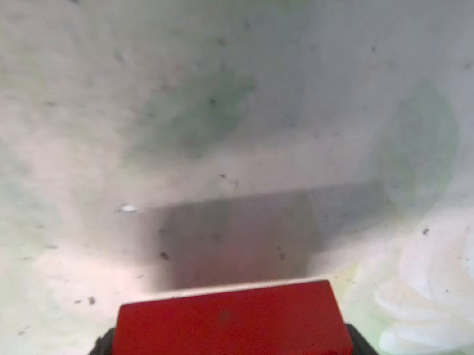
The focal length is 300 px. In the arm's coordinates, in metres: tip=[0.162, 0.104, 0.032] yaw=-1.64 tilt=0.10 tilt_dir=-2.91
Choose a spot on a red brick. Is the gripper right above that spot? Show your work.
Red brick: pixel (226, 320)
Where the gripper would land: (225, 338)
Error right in the image ≈ 0.000 m
Error up in the image ≈ 0.017 m
Image right, in the arm's axes = (cos(yaw), sin(yaw)) = (cos(-1.64), sin(-1.64)) = (-0.069, -0.998)
Image up, in the arm's axes = (-sin(yaw), cos(yaw)) = (0.998, -0.069)
Move = error right × image right + error up × image up = 0.000 × (-0.069, -0.998) + 0.017 × (0.998, -0.069) = (0.017, -0.001) m
Target = tip + move = (0.162, 0.104) + (0.017, -0.001) = (0.179, 0.103) m
Length of the move = √(0.017² + (-0.001)²) = 0.017 m
Lined up (within 0.02 m)? 0.017 < 0.02, so yes
